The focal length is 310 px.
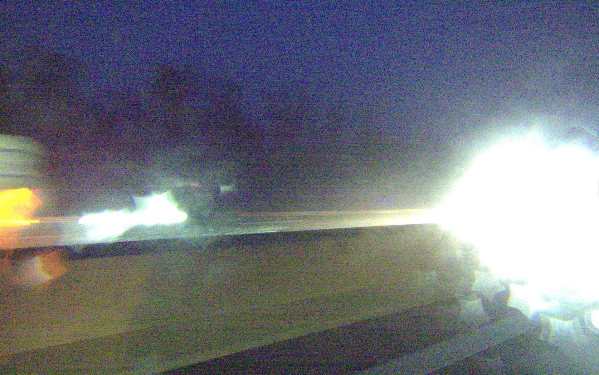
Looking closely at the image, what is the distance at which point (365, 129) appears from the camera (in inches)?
2671

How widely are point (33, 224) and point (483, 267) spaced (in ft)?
50.8

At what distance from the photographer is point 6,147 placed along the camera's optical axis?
11515mm

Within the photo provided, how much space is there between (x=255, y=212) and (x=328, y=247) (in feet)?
27.6

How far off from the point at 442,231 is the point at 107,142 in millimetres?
42035

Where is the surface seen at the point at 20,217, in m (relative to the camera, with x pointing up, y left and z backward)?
(-1.02, 11.07, -12.06)

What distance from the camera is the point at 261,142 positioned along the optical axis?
50.6m

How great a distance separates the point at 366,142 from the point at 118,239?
6721cm

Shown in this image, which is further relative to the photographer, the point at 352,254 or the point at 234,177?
the point at 234,177

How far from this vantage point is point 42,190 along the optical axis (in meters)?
12.0

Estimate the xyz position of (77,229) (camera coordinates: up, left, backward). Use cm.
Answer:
(-216, 1267, -1735)

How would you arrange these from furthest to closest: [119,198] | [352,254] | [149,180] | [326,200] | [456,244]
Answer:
[326,200] > [149,180] > [119,198] > [456,244] > [352,254]

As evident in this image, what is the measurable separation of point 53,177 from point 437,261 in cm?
1430

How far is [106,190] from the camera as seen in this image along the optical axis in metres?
38.6

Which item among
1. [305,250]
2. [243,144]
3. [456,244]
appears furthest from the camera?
[243,144]

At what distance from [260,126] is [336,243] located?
48.3 meters

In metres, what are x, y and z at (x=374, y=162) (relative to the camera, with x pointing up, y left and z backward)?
(5.93, -16.37, -68.79)

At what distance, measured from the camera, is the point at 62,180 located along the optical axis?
12505mm

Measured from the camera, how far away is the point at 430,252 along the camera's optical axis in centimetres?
462

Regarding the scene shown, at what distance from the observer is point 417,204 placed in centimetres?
4009

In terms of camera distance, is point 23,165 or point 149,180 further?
point 149,180

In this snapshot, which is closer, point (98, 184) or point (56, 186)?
point (56, 186)

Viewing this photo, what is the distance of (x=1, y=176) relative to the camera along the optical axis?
37.5 ft
